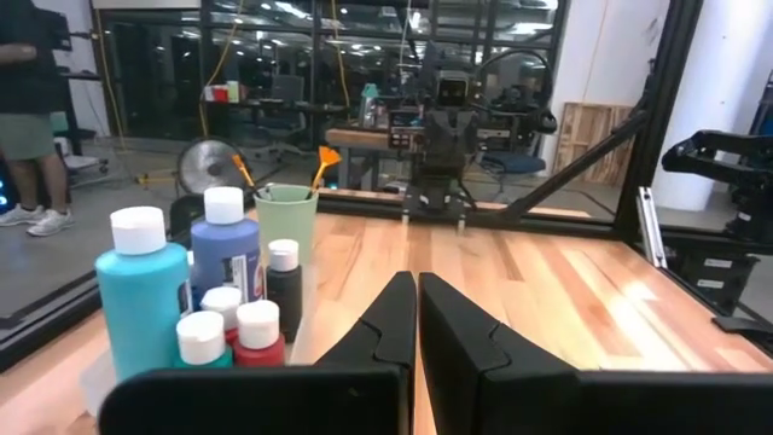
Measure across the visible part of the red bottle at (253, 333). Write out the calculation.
Actual size: about 2.7 cm
Opposite edges: (238, 333), (280, 333)
Size in the image = 280 - 238 = 42 px
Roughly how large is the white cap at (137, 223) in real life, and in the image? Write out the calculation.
Actual size: about 3.0 cm
Opposite edges: (135, 206), (142, 254)
Size in the image = sqrt((142 - 135)^2 + (254 - 206)^2) = 49 px
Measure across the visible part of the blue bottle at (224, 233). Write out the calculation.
Actual size: about 7.4 cm
Opposite edges: (220, 188), (229, 285)
Size in the image = sqrt((229 - 220)^2 + (285 - 188)^2) = 97 px
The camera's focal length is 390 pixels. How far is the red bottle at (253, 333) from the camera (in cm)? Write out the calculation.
Depth = focal length * actual size / size in the image = 390 * 2.7 / 42 = 25.1 cm
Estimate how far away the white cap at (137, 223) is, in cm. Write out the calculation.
Depth = focal length * actual size / size in the image = 390 * 3.0 / 49 = 23.9 cm
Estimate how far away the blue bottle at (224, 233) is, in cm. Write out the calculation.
Depth = focal length * actual size / size in the image = 390 * 7.4 / 97 = 29.8 cm
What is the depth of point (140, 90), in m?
4.31
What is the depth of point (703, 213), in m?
3.33
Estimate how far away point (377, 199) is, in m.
0.82
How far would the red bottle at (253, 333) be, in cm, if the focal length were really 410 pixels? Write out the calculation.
Depth = focal length * actual size / size in the image = 410 * 2.7 / 42 = 26.4 cm
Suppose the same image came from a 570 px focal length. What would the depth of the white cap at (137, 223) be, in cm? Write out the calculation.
Depth = focal length * actual size / size in the image = 570 * 3.0 / 49 = 34.9 cm
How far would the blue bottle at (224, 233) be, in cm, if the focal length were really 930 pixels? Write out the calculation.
Depth = focal length * actual size / size in the image = 930 * 7.4 / 97 = 70.9 cm
